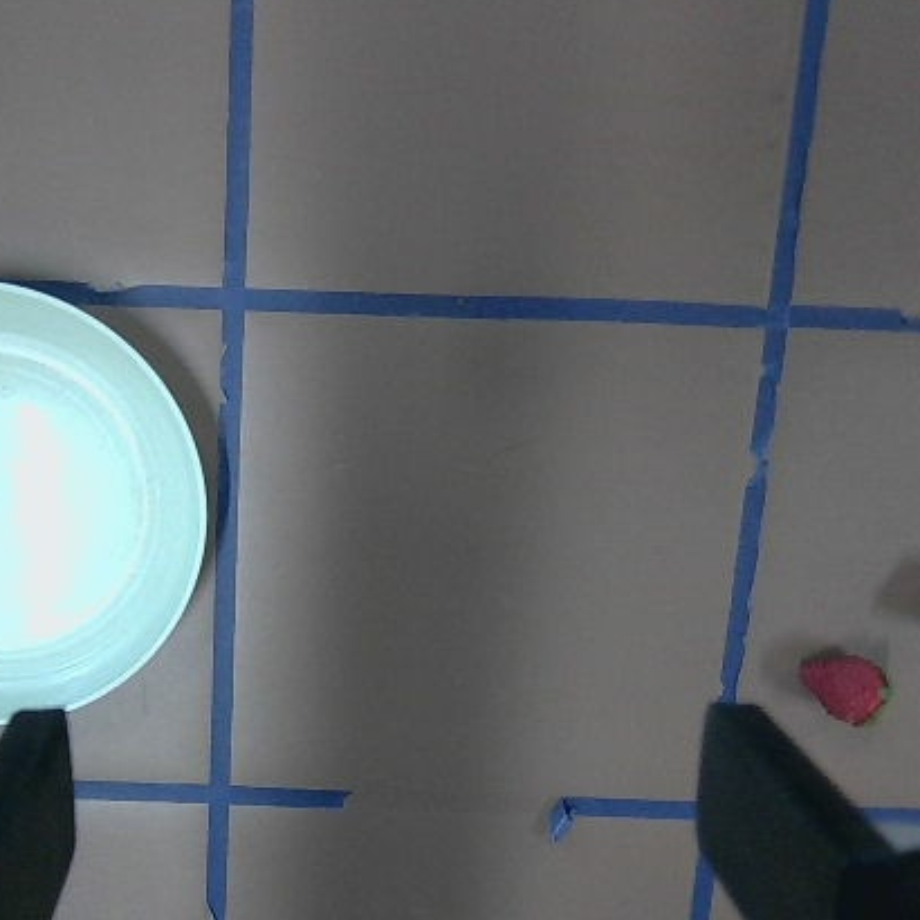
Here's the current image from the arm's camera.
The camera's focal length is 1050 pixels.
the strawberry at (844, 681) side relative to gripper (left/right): right
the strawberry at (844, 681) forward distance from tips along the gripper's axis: 11.8 inches
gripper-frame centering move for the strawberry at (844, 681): right by 8.7 inches, down by 4.4 inches
